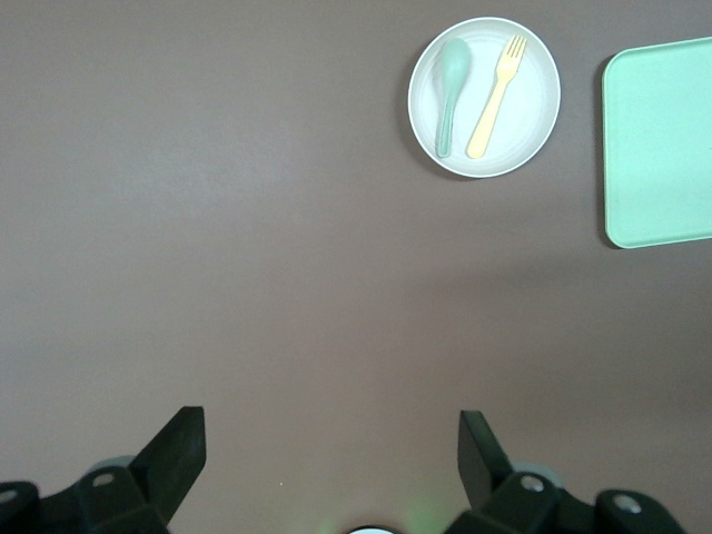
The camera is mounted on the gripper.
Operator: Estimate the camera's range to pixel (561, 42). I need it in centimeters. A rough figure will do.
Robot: Approx. 57 centimeters.
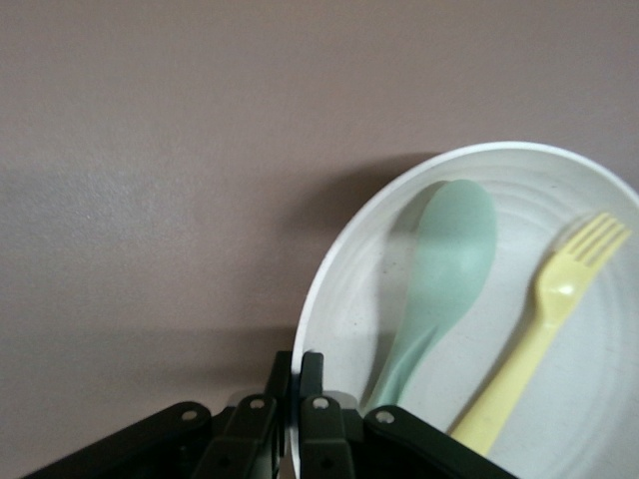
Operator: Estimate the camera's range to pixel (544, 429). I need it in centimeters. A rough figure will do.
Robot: Approx. 20 centimeters.
